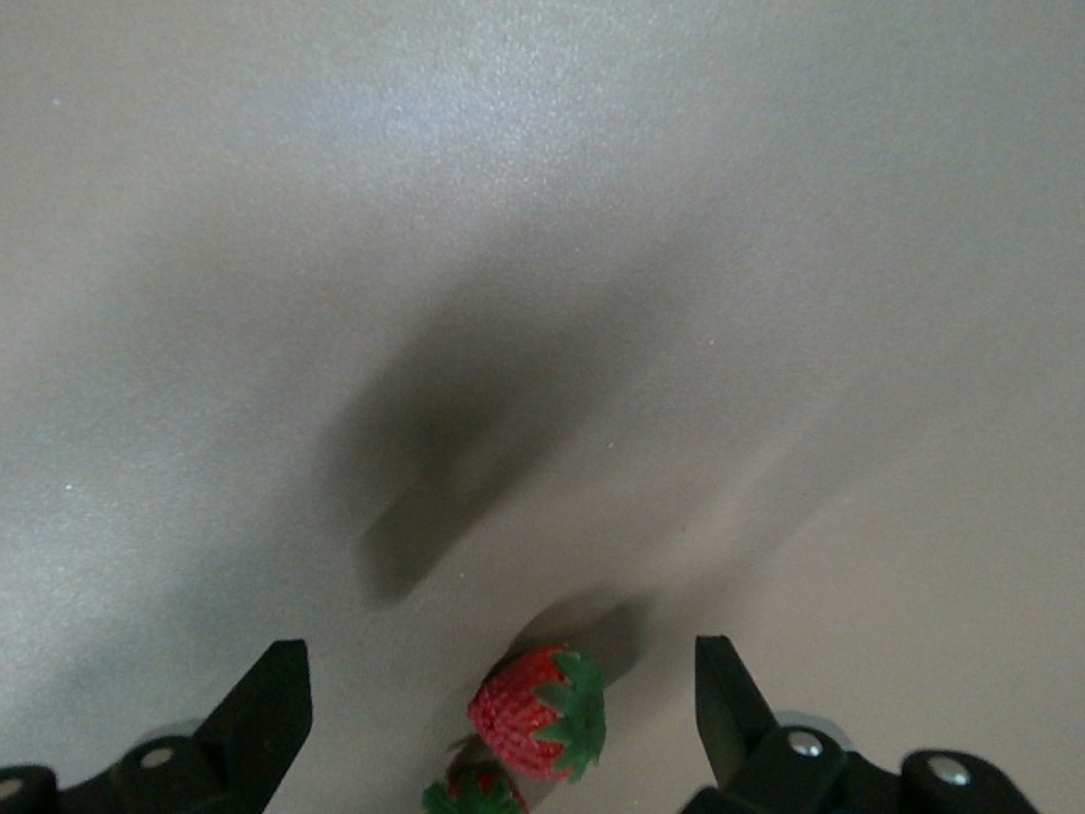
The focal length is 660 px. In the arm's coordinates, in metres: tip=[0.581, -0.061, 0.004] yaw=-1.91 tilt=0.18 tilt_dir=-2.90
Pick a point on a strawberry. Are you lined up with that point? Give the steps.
Strawberry: at (536, 711)
Spot straight below the gripper: (501, 626)
Offset right in the picture ≈ 0.007 m
Offset up in the picture ≈ -0.012 m
Picture right, in the arm's axes = (cos(yaw), sin(yaw)) = (cos(-1.91), sin(-1.91)) = (-0.333, -0.943)
Picture up, in the arm's axes = (-sin(yaw), cos(yaw)) = (0.943, -0.333)
Move = offset right * picture right + offset up * picture up = 0.007 * (-0.333, -0.943) + (-0.012) * (0.943, -0.333) = (-0.014, -0.003) m
New position = tip + move = (0.581, -0.061) + (-0.014, -0.003) = (0.567, -0.064) m
Distance to move = sqrt((-0.014)^2 + (-0.003)^2) = 0.014 m
Lined up (within 0.02 m)? 0.014 < 0.02, so yes
